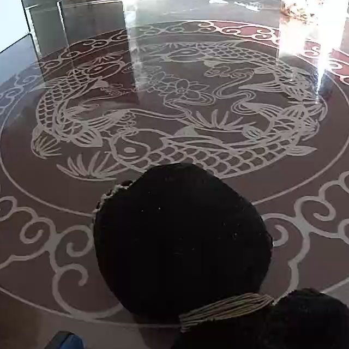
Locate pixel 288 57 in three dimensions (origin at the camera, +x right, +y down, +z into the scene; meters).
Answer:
(0.094, -0.105, 0.269)

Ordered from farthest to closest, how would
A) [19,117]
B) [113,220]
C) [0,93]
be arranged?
1. [0,93]
2. [19,117]
3. [113,220]

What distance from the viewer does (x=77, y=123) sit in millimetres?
221

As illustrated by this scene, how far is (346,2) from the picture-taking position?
1.089 feet

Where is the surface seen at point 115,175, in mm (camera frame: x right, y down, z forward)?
(-31, 0, 177)

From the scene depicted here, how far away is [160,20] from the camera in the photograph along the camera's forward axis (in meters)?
0.372

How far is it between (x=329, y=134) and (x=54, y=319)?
176 mm

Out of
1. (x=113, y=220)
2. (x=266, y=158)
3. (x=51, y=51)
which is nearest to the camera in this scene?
(x=113, y=220)

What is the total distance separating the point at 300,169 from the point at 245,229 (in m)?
0.085

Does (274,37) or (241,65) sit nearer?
(241,65)

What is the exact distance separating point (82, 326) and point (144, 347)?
1.06 inches

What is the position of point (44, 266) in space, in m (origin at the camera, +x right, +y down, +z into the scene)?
(-0.060, 0.038, 0.140)

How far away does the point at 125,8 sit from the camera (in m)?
0.449

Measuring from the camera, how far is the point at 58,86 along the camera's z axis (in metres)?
0.271

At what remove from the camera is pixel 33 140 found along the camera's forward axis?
21.5 cm

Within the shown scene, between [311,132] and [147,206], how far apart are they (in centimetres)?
13.1

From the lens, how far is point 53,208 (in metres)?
0.166

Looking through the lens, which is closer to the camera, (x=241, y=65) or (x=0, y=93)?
(x=241, y=65)

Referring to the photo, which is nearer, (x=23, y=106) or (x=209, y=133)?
(x=209, y=133)

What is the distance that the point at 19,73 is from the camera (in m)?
0.318

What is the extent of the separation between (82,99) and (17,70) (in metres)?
0.142

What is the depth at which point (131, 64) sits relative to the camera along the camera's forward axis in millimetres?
281
